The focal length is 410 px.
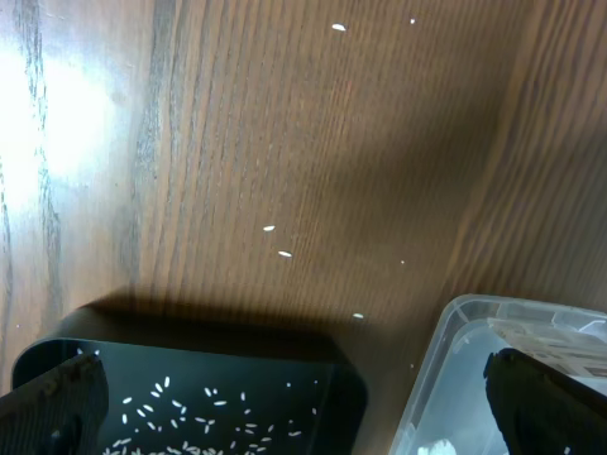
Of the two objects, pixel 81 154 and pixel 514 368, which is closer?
pixel 514 368

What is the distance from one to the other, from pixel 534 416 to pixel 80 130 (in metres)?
0.220

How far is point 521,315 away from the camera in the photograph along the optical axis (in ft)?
0.934

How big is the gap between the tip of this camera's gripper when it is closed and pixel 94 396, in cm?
4.5

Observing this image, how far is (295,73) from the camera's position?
21.4cm

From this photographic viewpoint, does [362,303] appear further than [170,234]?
Yes

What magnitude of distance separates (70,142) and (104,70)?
0.041 m

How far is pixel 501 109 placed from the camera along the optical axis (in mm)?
239

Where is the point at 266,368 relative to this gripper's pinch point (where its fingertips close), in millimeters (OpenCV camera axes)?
(-21, 58, 172)

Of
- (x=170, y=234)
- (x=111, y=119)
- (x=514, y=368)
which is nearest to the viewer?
(x=514, y=368)

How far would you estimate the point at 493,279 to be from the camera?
277mm

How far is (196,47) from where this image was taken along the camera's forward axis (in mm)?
202

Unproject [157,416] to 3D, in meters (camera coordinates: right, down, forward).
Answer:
(-0.096, 0.124, 0.266)

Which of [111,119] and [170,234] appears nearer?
[111,119]

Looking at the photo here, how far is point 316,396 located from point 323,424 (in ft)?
0.080

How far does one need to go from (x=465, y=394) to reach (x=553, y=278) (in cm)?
10.1

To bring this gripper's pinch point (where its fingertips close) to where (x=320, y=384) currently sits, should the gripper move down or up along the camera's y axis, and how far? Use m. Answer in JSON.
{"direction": "down", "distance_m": 0.073}

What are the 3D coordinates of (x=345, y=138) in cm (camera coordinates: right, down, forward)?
(2.3, -5.0, 23.0)

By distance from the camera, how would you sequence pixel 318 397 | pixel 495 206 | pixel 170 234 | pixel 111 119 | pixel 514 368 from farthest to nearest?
pixel 318 397
pixel 495 206
pixel 170 234
pixel 111 119
pixel 514 368

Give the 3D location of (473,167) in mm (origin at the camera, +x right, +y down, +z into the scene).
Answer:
(102, -36, 248)

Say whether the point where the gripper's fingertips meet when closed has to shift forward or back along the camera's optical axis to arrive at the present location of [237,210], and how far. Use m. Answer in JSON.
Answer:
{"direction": "forward", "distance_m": 0.137}

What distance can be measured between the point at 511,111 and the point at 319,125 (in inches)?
4.50

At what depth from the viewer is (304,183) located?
234 millimetres

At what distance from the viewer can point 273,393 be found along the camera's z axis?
0.274m

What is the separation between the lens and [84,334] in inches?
8.21

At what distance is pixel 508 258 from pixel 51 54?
0.947 feet

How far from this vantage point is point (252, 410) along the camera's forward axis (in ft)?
0.906
